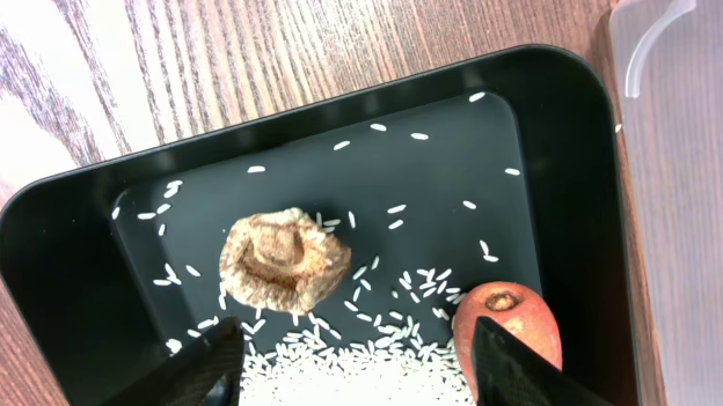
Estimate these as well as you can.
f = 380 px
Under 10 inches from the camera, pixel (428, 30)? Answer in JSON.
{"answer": true}
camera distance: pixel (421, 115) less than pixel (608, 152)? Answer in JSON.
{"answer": false}
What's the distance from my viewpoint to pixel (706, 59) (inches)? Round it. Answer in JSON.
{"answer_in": 6}
